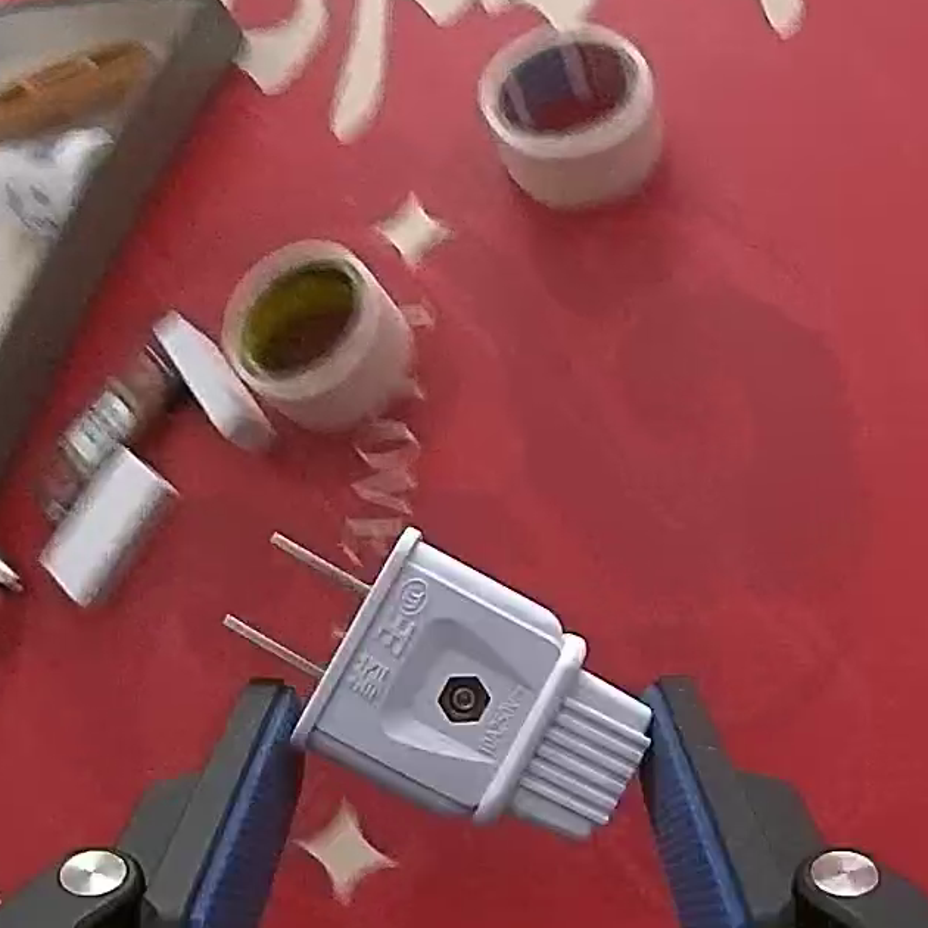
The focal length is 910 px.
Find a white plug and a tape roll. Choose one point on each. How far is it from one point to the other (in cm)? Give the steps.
White plug: at (457, 693), depth ~ 11.1 cm
Tape roll: at (563, 100), depth ~ 29.1 cm
Gap in the image plane ~ 15.6 cm
Depth gap = 29.1 - 11.1 = 18.0 cm
Total distance = sqrt(gap in the image plane**2 + depth gap**2) = sqrt(15.6**2 + 18.0**2) = 23.8 cm
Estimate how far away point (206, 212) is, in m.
0.33
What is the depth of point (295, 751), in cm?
11.1
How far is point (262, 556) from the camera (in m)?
0.27
